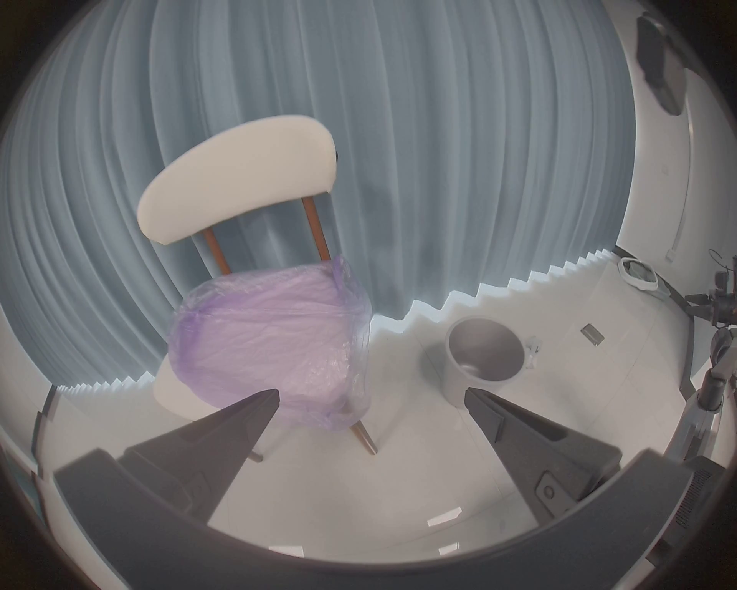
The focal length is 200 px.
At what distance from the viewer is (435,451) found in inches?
18.96

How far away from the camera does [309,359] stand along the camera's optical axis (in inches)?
10.47

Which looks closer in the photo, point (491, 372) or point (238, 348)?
point (238, 348)

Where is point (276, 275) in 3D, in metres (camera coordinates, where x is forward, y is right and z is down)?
(0.423, -0.203, -0.046)

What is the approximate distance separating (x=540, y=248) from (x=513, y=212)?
1.105 ft

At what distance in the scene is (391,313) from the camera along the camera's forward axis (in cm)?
87.7

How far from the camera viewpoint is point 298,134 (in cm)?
31.4

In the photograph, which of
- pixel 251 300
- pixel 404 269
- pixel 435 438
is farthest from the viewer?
pixel 404 269

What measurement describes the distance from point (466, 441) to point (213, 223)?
3.068ft

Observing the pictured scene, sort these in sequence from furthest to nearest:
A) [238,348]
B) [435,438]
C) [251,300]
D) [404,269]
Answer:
1. [404,269]
2. [435,438]
3. [251,300]
4. [238,348]

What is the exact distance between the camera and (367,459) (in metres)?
0.524

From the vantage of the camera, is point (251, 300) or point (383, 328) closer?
point (251, 300)

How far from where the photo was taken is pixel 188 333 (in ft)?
0.995

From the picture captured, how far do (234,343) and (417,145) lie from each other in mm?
728

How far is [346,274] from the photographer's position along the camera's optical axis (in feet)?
1.371

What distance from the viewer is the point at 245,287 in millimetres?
398

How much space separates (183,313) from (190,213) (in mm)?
237

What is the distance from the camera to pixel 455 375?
510 mm

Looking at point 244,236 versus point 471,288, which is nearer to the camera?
point 244,236

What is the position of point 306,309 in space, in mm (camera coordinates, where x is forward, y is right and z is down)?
(340, -106, 25)

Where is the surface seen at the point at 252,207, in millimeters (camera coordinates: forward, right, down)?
(407, -271, -207)

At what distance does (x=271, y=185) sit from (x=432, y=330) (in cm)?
79.7

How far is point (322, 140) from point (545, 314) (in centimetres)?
117.2
